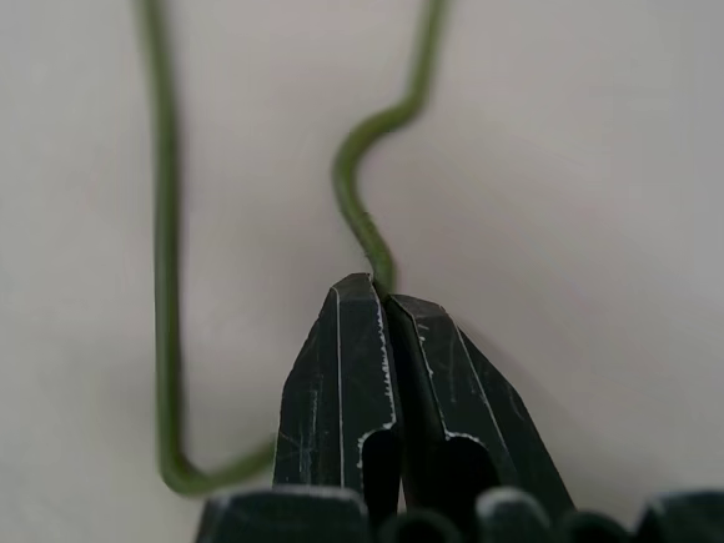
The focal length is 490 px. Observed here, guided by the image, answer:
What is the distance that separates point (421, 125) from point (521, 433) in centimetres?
7.9

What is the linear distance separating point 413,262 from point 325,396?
56 millimetres

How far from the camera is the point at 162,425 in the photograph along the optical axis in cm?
10.7

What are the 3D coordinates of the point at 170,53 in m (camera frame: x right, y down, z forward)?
(-0.048, -0.055, 0.120)

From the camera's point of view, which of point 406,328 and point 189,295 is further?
point 189,295

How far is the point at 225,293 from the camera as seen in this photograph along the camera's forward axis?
0.11m

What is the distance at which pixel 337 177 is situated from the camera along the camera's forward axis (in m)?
0.12

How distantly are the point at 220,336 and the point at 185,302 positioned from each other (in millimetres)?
11

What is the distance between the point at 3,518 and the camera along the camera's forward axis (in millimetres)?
108

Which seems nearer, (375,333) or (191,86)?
(375,333)

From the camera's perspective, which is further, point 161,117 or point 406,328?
point 161,117

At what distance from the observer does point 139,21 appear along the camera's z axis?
121mm

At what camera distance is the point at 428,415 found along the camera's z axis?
0.06 m

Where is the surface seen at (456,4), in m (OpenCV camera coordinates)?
(0.024, -0.068, 0.126)

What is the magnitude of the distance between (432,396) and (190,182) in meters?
0.08

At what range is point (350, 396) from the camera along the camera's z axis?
0.203 feet

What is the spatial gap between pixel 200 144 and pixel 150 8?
40mm

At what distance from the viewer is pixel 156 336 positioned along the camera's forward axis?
11.0 centimetres

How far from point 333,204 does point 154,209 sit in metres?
0.04

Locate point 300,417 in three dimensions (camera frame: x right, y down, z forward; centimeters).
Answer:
(-0.8, 1.8, 6.1)

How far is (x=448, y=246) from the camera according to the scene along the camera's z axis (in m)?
0.11
